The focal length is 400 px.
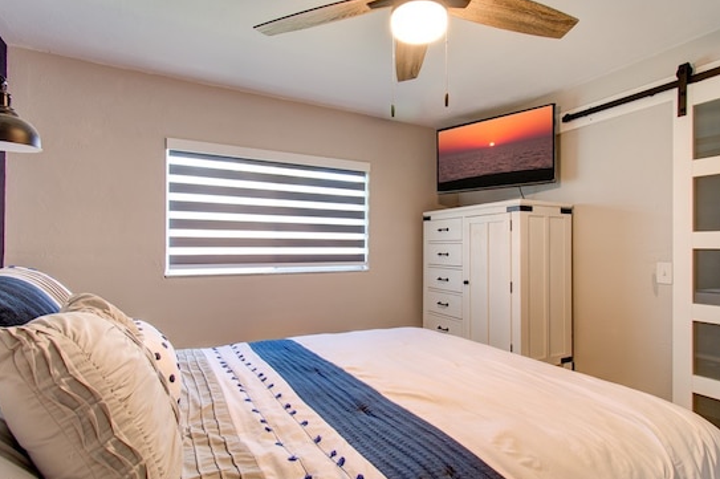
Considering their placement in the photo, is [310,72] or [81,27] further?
[310,72]

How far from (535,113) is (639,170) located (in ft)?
2.87

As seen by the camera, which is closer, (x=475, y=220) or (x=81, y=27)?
(x=81, y=27)

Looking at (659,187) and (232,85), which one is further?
(232,85)

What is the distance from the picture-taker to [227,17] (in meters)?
2.09

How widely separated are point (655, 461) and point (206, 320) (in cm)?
267

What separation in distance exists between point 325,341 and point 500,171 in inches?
81.2

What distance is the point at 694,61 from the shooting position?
221 cm

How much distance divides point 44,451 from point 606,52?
303 centimetres

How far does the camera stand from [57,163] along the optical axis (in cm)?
255

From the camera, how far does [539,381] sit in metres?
1.46

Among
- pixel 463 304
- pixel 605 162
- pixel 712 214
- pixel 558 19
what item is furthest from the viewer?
pixel 463 304

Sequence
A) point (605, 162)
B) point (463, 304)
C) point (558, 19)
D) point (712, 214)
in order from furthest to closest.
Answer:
point (463, 304)
point (605, 162)
point (712, 214)
point (558, 19)

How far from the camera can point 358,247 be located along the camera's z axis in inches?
139

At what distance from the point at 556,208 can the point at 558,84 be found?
91 centimetres

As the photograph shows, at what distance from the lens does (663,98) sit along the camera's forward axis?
2345 millimetres

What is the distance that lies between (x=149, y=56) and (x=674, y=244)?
3373 millimetres

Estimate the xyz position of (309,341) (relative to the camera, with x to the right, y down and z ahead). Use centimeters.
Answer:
(-27, 55, 216)

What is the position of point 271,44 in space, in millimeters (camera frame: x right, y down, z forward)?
(-512, -1135, 2353)

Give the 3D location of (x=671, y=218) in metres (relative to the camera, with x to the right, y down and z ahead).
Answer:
(1.86, -0.13, 2.30)

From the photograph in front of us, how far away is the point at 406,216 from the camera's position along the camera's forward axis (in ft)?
12.2

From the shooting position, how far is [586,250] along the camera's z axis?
2.82 meters

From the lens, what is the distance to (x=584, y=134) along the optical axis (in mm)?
2827
